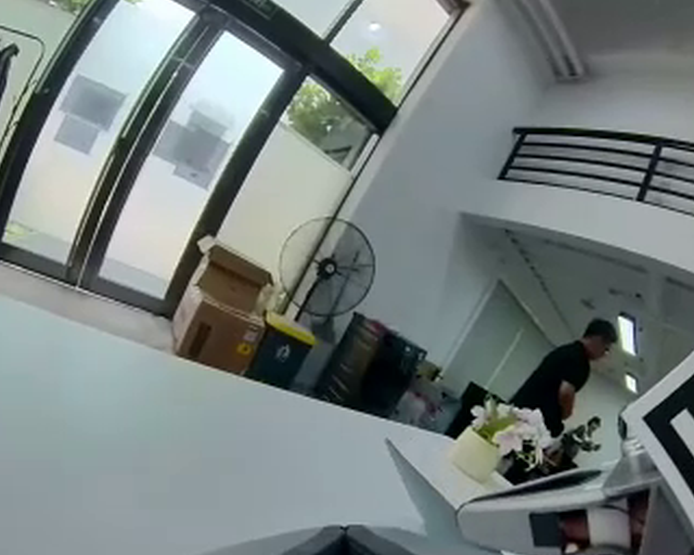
### Is it the case that the point at (298, 220) is closer to the camera than the point at (532, 549)? True or false?
False

### What's the depth to the point at (343, 343)?
9.5 ft

### i need the depth for the point at (304, 382)
9.6 ft

